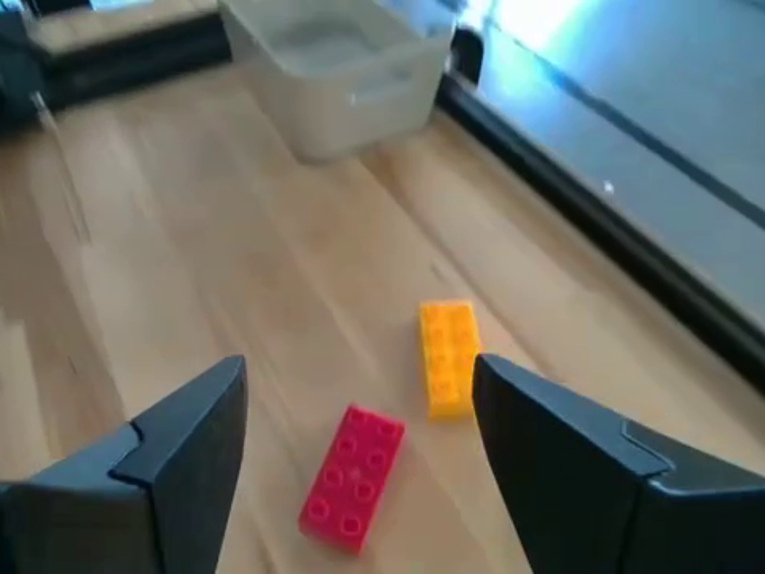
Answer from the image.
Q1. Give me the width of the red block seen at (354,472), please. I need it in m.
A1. 0.031 m

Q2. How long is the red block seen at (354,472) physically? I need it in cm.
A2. 6.5 cm

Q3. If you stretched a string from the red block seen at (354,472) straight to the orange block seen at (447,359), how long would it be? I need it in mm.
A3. 79 mm

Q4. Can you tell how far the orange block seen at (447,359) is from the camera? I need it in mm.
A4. 280 mm

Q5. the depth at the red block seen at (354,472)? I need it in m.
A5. 0.247 m

